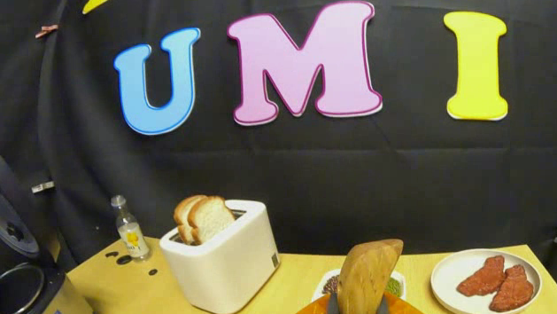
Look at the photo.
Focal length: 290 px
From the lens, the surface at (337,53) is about 58.2 centimetres away.
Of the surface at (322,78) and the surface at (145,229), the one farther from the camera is the surface at (145,229).
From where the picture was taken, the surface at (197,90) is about 70.0 centimetres away.
